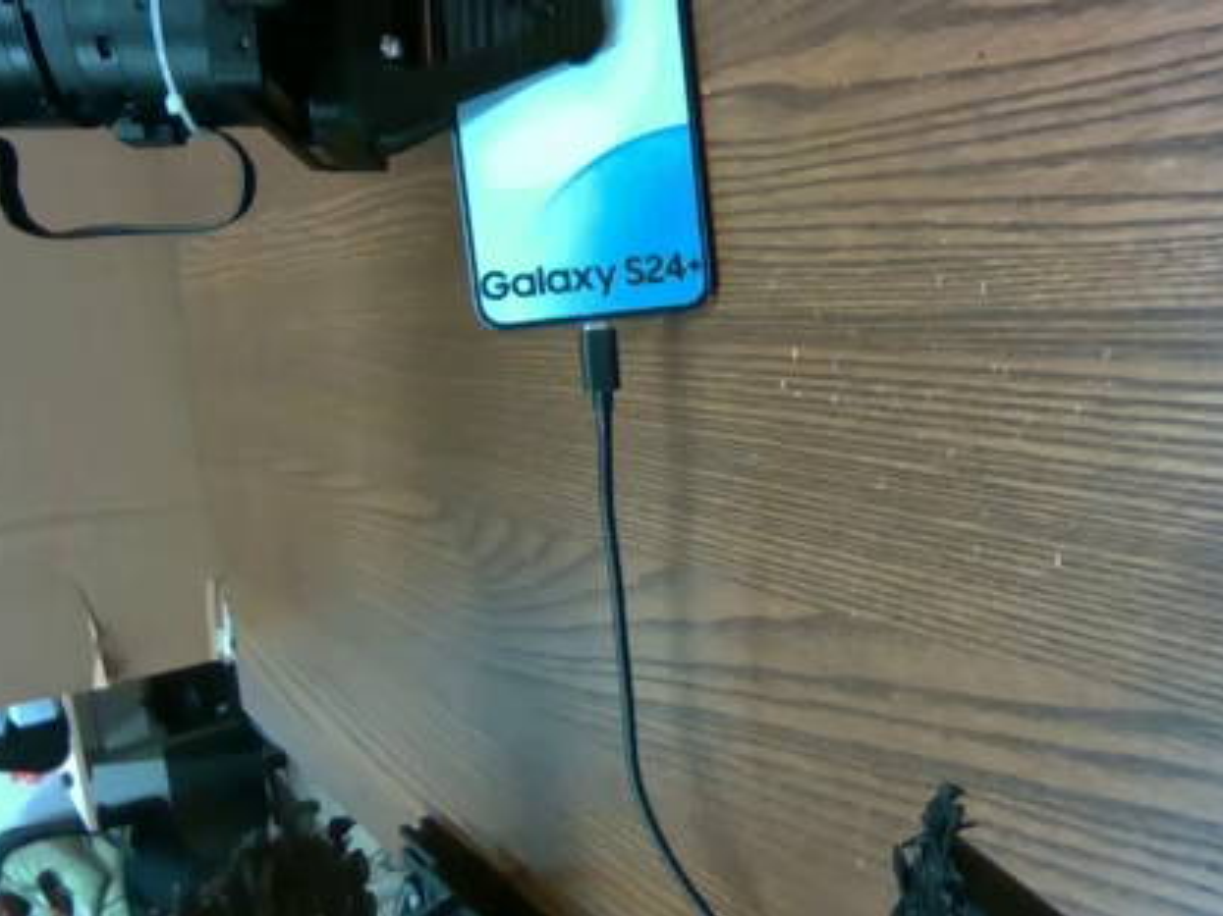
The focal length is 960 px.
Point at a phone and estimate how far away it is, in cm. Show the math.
Pixel: (576, 142)
Edges: (570, 67), (595, 319)
Span in pixels = √((595 - 570)² + (319 - 67)²) = 253 px
Actual span ≈ 7.8 cm
Depth = focal length × actual span / span in pixels = 960 × 7.8 / 253 = 29.6 cm
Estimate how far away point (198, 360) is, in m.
0.810
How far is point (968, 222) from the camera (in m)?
0.237
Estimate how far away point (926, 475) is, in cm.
26.0
